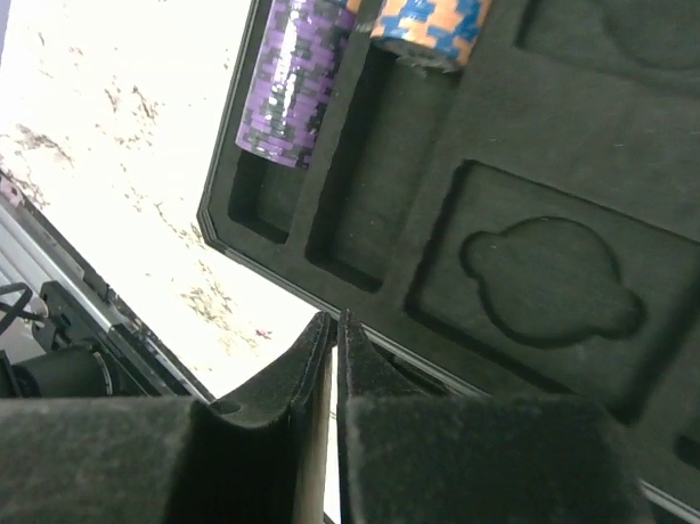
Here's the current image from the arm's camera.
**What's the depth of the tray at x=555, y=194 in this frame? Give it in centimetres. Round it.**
16

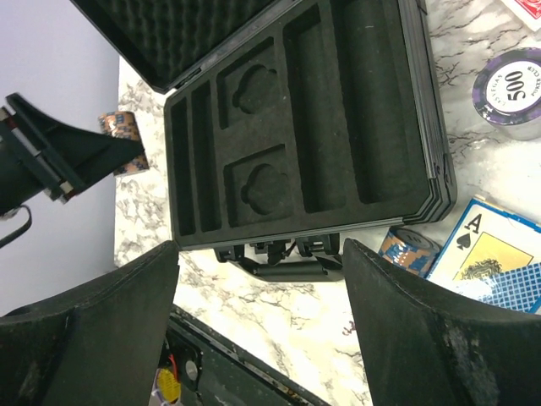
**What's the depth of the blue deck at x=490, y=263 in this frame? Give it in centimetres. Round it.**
22

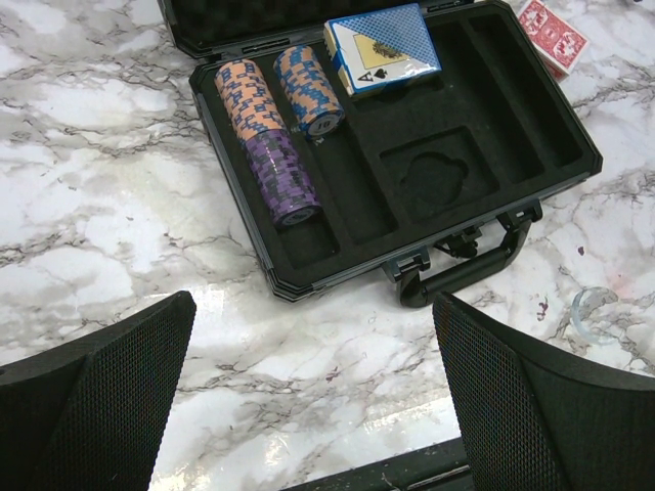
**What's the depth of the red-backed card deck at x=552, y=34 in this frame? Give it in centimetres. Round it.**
46

